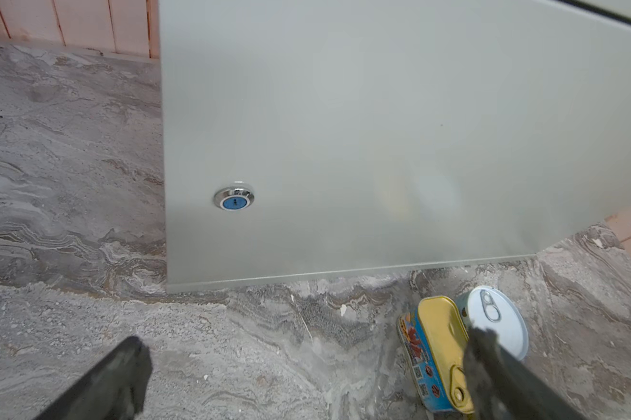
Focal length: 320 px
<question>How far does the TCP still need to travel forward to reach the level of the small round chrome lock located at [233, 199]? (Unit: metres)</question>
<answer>0.119 metres</answer>
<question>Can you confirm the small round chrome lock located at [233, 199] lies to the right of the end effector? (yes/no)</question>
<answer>No</answer>
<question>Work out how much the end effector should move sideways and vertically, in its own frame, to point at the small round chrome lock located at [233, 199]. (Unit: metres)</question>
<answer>Left 0.043 metres / down 0.026 metres</answer>
